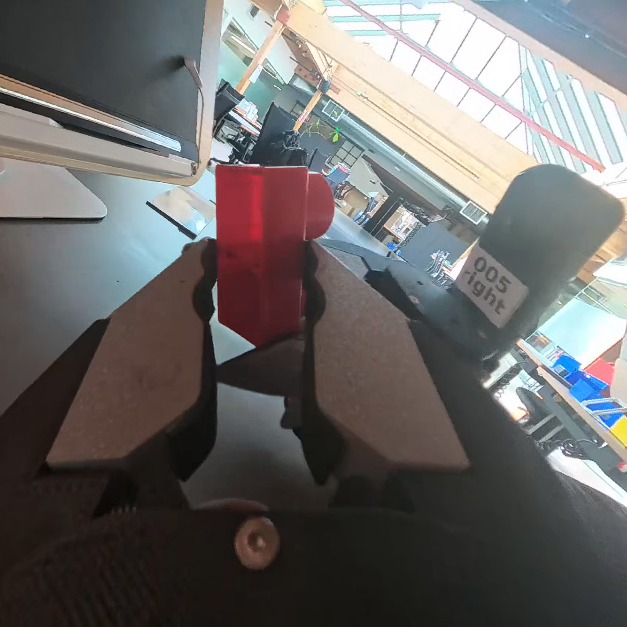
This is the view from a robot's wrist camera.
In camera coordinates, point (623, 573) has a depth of 0.324 meters.
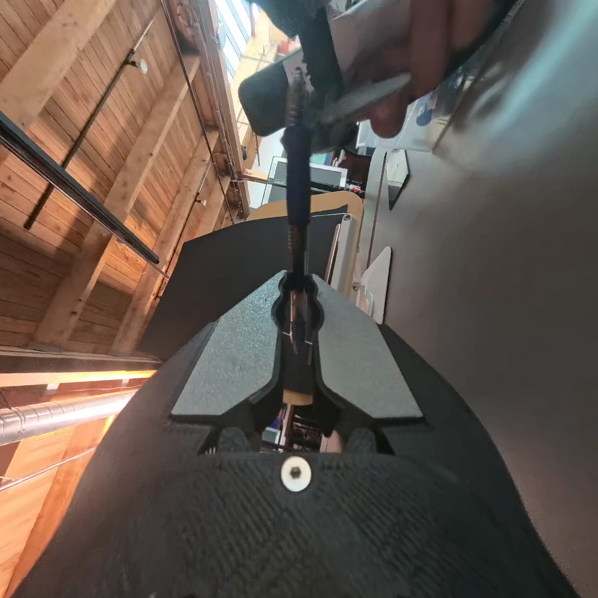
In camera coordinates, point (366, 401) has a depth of 0.068 meters.
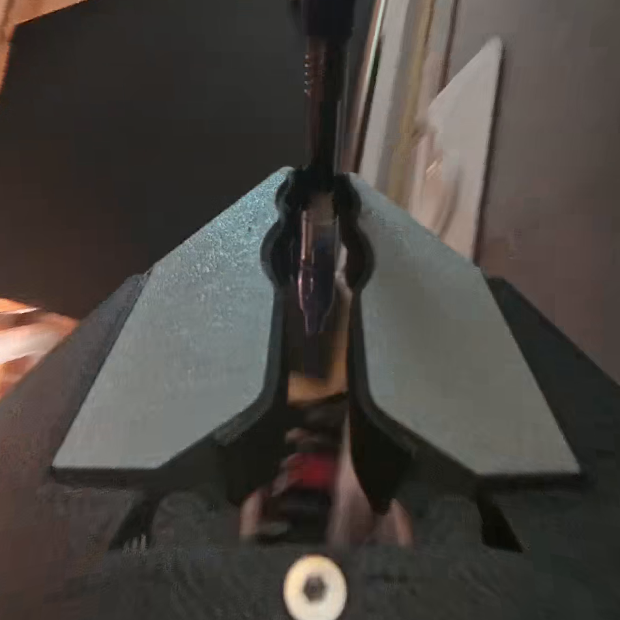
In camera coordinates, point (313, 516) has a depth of 2.299 meters.
